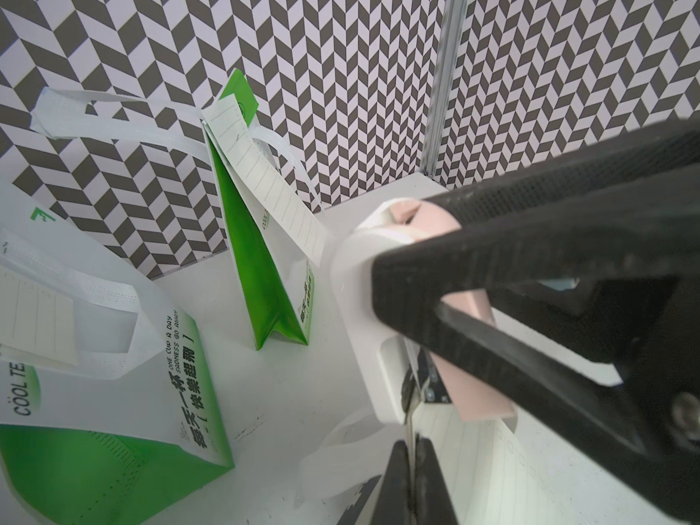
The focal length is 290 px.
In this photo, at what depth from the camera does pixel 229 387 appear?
37.4 centimetres

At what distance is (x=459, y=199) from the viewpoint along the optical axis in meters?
0.078

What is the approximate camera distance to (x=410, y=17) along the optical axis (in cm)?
53.8

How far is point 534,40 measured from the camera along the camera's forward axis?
1.639ft

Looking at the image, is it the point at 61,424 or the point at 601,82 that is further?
the point at 601,82

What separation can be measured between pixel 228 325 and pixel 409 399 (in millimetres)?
398

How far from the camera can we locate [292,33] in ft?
1.479

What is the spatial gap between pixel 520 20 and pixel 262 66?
45.2 cm

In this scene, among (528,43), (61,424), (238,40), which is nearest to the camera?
(61,424)

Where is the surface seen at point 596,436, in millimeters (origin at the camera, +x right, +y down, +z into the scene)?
(49, 33, 50)

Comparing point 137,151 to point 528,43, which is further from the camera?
point 528,43

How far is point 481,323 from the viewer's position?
61 millimetres

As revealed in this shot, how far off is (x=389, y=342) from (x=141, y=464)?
0.896ft

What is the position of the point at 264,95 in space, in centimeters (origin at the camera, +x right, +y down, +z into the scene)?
(-11.9, -22.9, 47.5)

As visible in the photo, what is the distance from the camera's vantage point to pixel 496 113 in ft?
1.975

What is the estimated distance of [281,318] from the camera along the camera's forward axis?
15.85 inches

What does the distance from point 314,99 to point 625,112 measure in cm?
51.1
